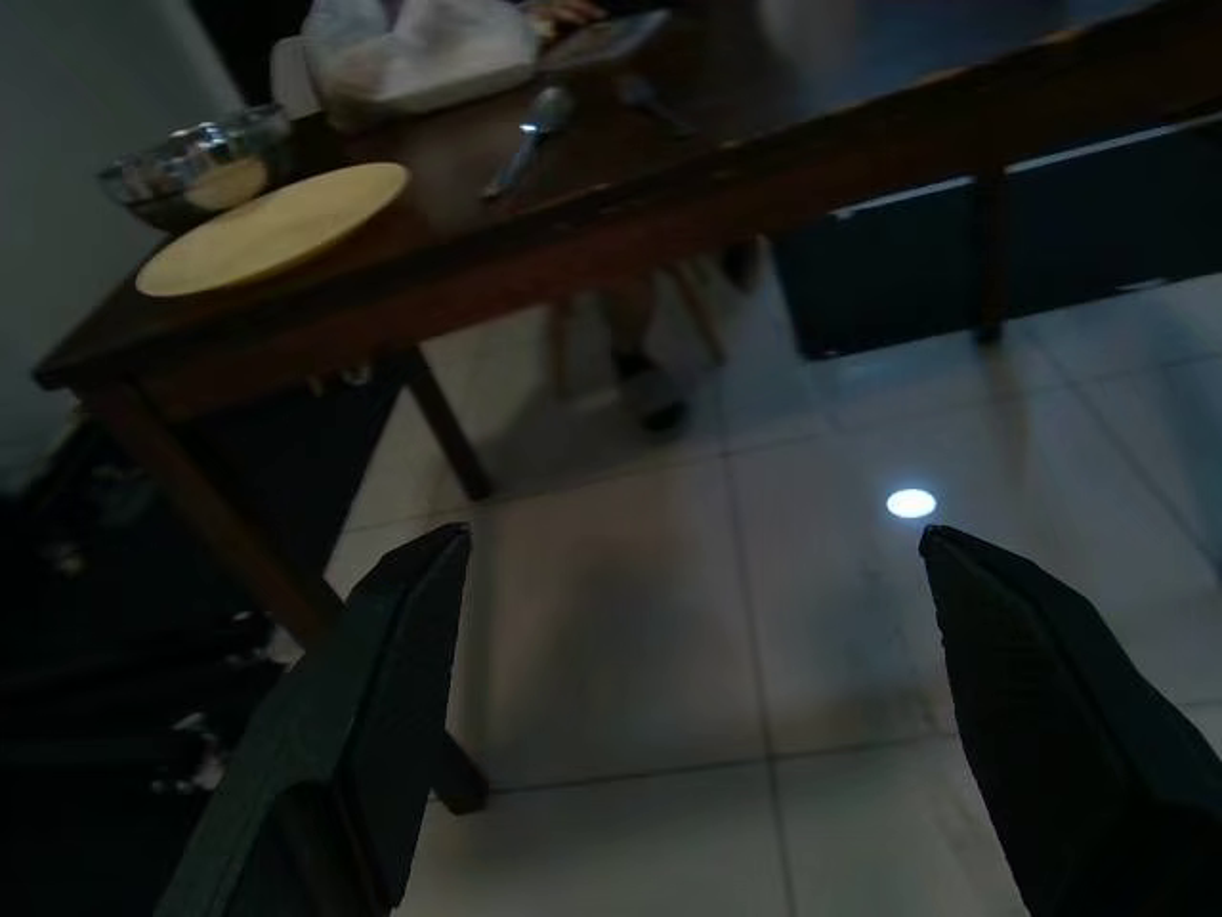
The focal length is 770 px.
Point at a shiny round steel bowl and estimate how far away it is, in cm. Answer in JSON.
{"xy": [210, 167], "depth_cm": 67.8}
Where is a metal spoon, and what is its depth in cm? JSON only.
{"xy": [548, 113], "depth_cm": 64.8}
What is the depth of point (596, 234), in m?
0.523
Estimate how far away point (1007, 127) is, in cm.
50.2
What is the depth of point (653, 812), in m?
0.870
